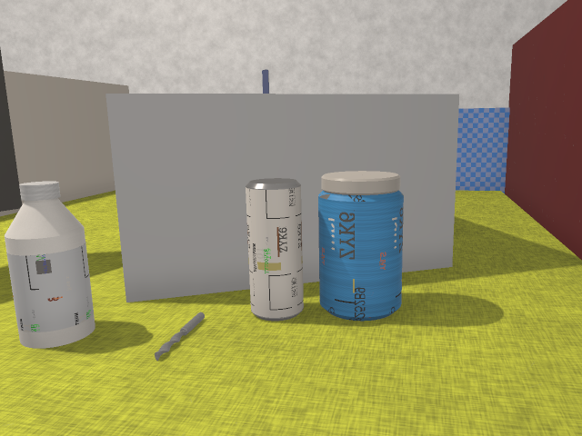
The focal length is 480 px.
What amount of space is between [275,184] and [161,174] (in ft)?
0.472

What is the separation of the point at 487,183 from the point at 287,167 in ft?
2.953

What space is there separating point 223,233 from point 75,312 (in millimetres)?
169

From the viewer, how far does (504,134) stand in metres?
1.229

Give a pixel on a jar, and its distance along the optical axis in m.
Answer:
(360, 244), 0.437 m

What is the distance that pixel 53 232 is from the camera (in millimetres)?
414

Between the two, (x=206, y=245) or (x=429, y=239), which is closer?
(x=206, y=245)

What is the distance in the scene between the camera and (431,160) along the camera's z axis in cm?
58.0

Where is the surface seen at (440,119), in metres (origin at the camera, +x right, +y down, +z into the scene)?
(0.182, -0.120, 0.573)

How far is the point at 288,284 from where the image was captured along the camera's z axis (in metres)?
0.456

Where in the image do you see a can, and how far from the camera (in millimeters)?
[275,248], 446 millimeters

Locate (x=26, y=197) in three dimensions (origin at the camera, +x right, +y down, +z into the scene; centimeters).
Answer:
(-22.3, -1.7, 41.6)

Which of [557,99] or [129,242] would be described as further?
[557,99]

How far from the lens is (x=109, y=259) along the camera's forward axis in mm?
701

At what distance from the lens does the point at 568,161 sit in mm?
722

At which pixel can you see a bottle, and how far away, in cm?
(48, 270), 41.5 cm

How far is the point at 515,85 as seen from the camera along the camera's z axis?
1.153 meters

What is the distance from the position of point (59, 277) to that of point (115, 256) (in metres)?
0.301

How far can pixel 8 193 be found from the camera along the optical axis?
27.19 inches
